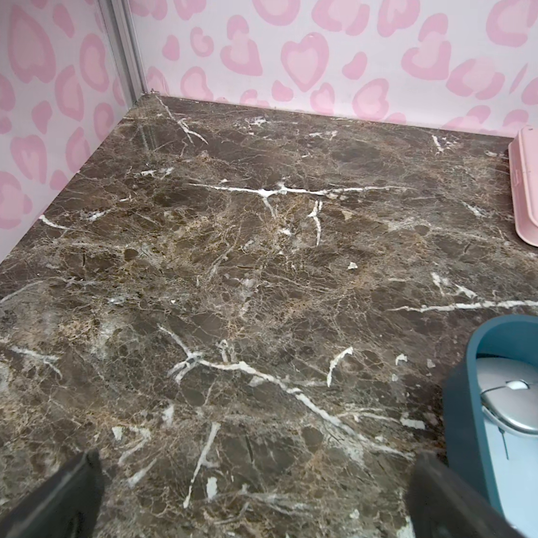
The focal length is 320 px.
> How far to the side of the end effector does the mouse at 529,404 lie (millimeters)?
right 183
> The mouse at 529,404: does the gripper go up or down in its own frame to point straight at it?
down
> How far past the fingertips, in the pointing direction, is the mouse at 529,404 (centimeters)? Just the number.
9.4
